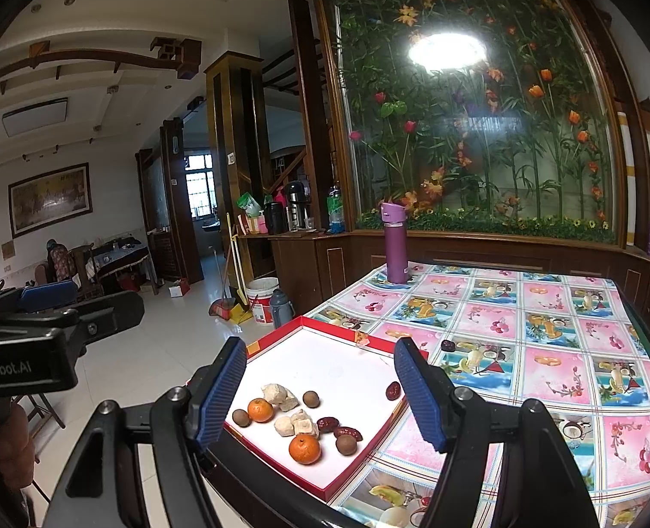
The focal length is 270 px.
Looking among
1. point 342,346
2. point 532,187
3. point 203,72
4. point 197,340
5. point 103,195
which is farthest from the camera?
point 103,195

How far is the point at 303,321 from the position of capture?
513mm

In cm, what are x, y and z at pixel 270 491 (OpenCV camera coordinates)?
(-5.4, 22.9, 18.9)

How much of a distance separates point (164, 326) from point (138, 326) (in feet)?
1.216

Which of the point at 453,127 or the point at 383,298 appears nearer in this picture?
the point at 383,298

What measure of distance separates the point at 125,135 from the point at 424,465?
5560 mm

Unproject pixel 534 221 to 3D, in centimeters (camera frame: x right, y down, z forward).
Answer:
(114.7, -24.2, 110.0)

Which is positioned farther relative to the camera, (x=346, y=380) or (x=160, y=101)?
(x=160, y=101)

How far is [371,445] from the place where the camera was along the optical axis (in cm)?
23.0

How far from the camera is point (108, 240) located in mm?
3495

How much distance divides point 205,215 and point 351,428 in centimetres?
553.4

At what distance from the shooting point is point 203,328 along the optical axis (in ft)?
7.006

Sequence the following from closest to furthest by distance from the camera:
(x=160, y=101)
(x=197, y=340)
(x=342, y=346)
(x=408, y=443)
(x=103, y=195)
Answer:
(x=408, y=443) < (x=342, y=346) < (x=197, y=340) < (x=160, y=101) < (x=103, y=195)

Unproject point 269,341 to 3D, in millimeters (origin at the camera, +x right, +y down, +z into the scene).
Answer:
(-98, 139, 454)

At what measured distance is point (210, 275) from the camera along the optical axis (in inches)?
147.24

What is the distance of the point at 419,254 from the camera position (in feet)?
4.821

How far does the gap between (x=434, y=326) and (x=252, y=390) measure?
35.2cm

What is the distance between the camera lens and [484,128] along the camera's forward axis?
112.4 centimetres

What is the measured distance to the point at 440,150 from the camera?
1.310 metres

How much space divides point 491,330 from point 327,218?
1513mm

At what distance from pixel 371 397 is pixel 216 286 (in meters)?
3.257

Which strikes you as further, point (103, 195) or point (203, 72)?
point (103, 195)

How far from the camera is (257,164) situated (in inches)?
88.92
